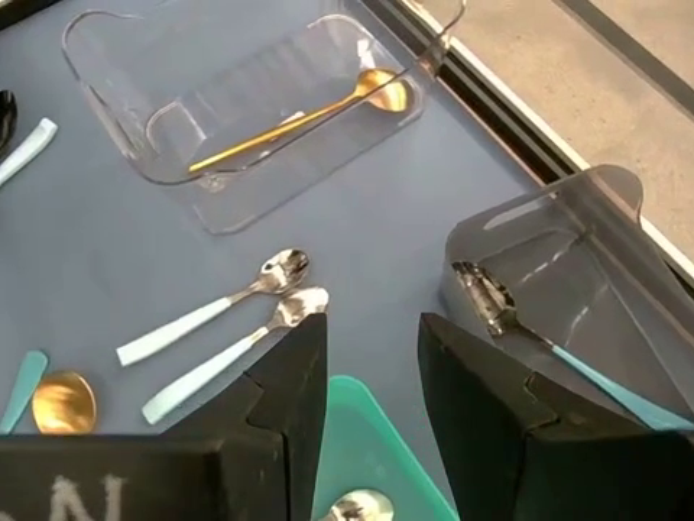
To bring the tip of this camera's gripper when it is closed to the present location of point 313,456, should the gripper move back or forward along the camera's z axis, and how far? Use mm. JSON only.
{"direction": "back", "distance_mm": 32}

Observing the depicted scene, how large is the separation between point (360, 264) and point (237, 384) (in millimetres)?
302

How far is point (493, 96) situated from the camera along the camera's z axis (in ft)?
1.33

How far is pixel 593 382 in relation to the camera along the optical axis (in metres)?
0.33

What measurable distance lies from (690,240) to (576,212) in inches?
46.53

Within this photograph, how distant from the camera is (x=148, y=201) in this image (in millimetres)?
391

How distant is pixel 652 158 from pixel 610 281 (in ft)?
4.06

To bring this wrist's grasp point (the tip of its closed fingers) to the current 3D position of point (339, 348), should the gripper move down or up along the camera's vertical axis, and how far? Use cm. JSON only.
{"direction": "down", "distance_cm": 4.7}

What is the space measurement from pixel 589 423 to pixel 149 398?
13.19 inches

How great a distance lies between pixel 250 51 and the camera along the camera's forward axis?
1.453 feet

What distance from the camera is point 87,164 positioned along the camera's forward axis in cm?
40.4

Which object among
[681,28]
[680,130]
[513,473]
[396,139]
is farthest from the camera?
[681,28]

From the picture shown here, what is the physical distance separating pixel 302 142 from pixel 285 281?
0.13 m

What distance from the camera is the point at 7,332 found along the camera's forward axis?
355mm

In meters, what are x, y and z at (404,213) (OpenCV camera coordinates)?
(0.046, -0.038, 0.384)

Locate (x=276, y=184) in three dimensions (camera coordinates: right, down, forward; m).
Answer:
(-0.059, -0.064, 0.394)

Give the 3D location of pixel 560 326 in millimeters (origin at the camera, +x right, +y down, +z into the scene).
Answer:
(157, 48, 349)

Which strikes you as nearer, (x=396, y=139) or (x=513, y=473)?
(x=513, y=473)

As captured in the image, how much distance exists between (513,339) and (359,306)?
0.380 feet

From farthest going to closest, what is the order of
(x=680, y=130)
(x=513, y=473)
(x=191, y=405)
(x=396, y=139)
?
1. (x=680, y=130)
2. (x=396, y=139)
3. (x=191, y=405)
4. (x=513, y=473)

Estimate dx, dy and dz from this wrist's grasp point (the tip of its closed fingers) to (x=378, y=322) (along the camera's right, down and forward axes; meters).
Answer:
(0.015, 0.028, 0.245)

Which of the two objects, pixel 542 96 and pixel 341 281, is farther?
pixel 542 96

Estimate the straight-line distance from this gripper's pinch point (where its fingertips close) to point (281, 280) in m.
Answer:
0.26

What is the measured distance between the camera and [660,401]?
32.7 cm

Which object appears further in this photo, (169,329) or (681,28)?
(681,28)

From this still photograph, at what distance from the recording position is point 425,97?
42.2 centimetres

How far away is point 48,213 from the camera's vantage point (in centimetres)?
38.9
